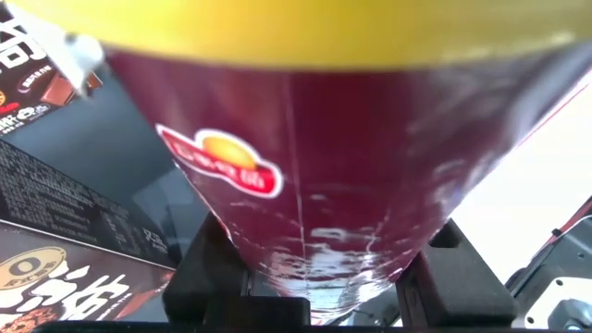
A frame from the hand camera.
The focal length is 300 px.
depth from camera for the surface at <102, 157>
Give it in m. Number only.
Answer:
0.248
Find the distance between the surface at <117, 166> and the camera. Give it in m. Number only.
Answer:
0.245
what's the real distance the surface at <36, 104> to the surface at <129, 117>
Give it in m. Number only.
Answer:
0.075
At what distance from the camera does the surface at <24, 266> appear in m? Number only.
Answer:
0.095
